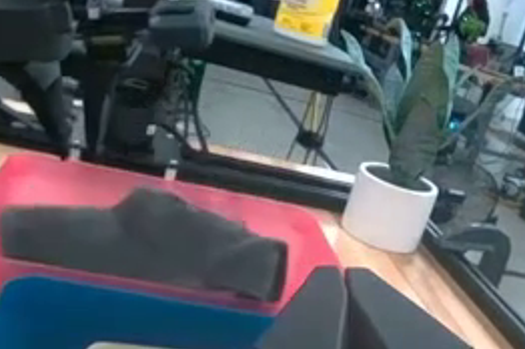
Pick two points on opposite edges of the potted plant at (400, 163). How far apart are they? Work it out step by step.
True size ≈ 19.4 cm
Opposite edges: (399, 251), (401, 77)
Size in the image = √((401 − 399)² + (251 − 77)²) = 174 px
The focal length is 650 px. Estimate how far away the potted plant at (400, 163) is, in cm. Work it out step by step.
Distance = focal length × true size ÷ size in the image = 650 × 19.4 ÷ 174 = 72.5 cm
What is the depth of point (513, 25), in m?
4.702
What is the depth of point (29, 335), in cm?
34.3
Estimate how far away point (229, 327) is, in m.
0.378
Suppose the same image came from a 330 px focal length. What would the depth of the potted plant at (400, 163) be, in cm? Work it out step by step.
Distance = focal length × true size ÷ size in the image = 330 × 19.4 ÷ 174 = 36.8 cm
